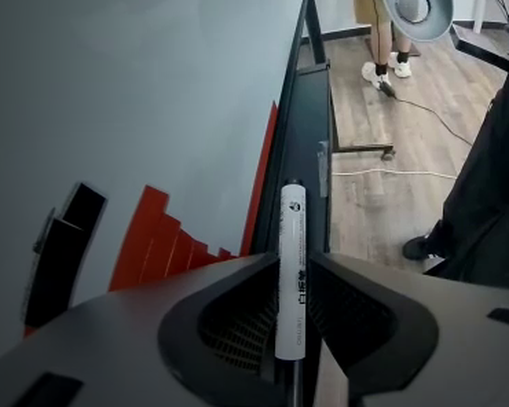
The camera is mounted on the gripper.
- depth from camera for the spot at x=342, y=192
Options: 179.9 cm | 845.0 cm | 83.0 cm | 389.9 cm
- 83.0 cm
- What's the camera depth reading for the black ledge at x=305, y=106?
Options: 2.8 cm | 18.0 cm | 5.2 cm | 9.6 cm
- 18.0 cm
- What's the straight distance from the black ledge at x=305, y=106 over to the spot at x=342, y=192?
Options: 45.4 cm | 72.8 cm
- 72.8 cm
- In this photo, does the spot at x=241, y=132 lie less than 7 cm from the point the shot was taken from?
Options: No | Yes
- No
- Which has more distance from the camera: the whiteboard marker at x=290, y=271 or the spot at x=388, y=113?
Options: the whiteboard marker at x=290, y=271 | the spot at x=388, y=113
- the spot at x=388, y=113
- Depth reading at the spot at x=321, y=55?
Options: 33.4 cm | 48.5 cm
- 48.5 cm
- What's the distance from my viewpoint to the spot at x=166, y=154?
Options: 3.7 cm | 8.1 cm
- 8.1 cm
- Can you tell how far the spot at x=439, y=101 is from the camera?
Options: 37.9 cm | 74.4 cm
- 74.4 cm
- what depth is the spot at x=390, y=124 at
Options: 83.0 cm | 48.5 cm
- 83.0 cm
